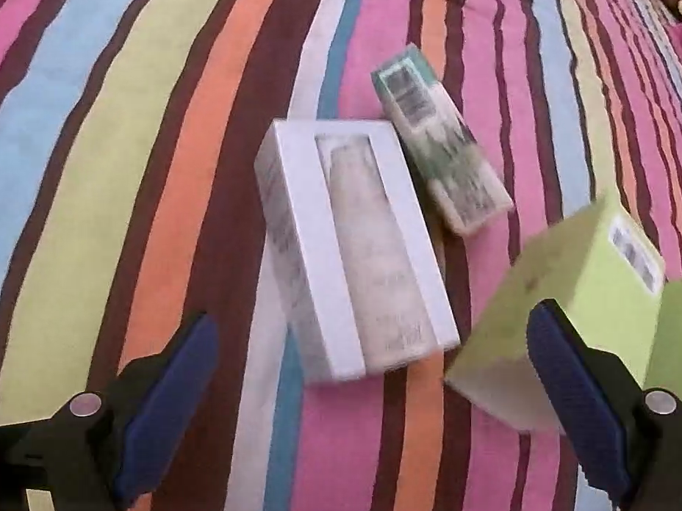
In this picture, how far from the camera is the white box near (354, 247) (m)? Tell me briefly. The white box near (354, 247) sits 0.134 m from the camera.
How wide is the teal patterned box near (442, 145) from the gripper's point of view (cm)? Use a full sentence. The true width of the teal patterned box near (442, 145) is 2.3 cm.
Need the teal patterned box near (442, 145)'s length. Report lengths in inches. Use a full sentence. The longest side of the teal patterned box near (442, 145) is approximately 2.7 in.
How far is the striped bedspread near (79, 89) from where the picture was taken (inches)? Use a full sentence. Relative to the camera, the striped bedspread near (79, 89) sits at a depth of 5.6 in.
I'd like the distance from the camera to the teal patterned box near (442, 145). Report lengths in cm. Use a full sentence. The teal patterned box near (442, 145) has a depth from the camera of 15.0 cm.
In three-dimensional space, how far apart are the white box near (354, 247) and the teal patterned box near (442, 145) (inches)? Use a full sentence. The distance separating the white box near (354, 247) and the teal patterned box near (442, 145) is roughly 1.8 in.
